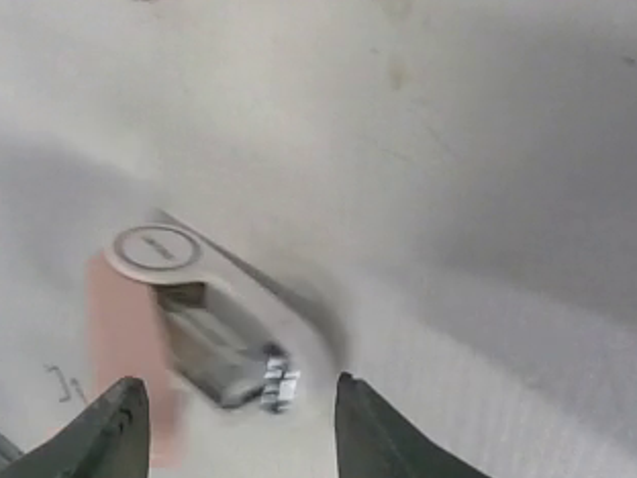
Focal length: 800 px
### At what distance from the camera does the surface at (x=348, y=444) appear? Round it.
13 centimetres

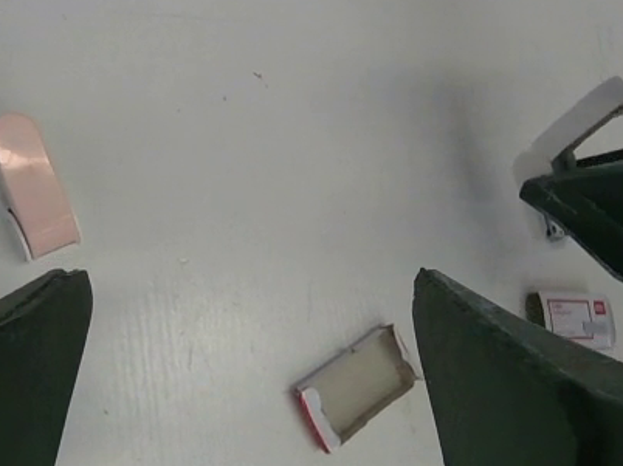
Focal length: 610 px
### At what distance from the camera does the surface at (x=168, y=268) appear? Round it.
31 centimetres

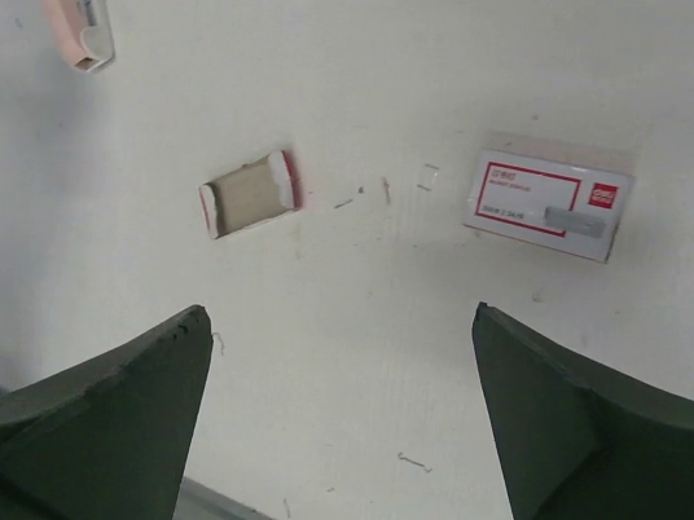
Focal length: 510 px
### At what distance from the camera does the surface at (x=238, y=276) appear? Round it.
35 centimetres

